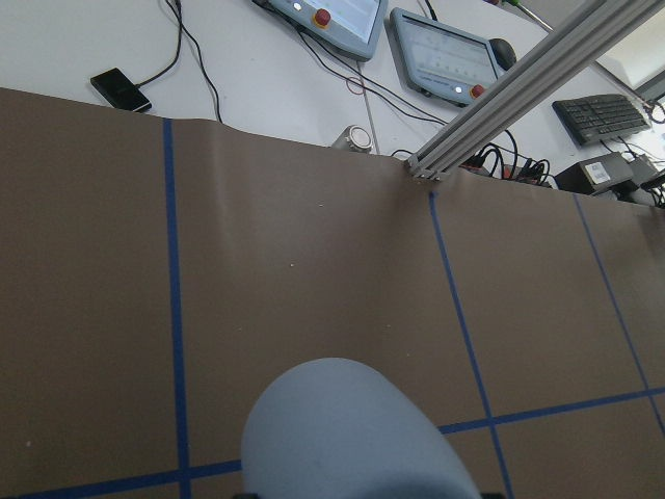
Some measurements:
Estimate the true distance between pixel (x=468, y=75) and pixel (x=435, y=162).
~48.6 centimeters
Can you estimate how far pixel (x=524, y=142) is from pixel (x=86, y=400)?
~108.0 centimeters
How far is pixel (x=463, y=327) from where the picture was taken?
~69.0 centimeters
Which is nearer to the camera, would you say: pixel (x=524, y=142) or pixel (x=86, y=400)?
pixel (x=86, y=400)
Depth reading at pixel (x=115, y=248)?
~50.0 centimeters
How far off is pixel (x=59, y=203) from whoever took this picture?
~49.0 centimeters
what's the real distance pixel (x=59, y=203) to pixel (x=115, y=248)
~7.1 centimeters
